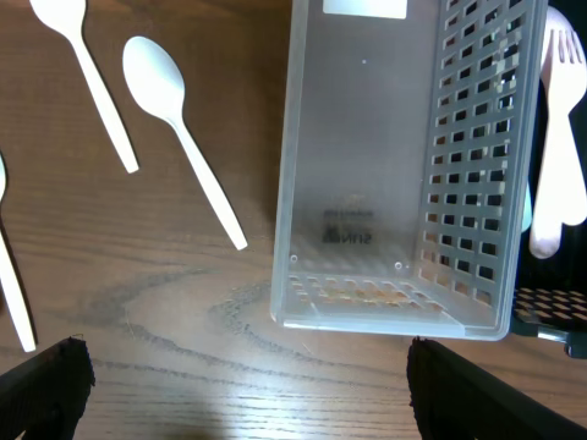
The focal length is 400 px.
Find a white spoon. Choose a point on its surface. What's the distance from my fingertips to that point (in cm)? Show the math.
Where the fingertips would meet: at (241, 361), depth ≈ 9.5 cm
White spoon: at (153, 78), depth ≈ 28.0 cm
Ahead = object depth - fingertip depth = 28.0 - 9.5 = 18.5 cm
Right of the fingertips ≈ -6.4 cm
Down from the fingertips ≈ -13.4 cm
Straight-line distance = √(ahead² + right² + down²) = √(18.5² + (-6.4)² + (-13.4)²) = 23.7 cm
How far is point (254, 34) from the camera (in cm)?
28.3
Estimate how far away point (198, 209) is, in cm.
29.0
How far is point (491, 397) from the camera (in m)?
0.07
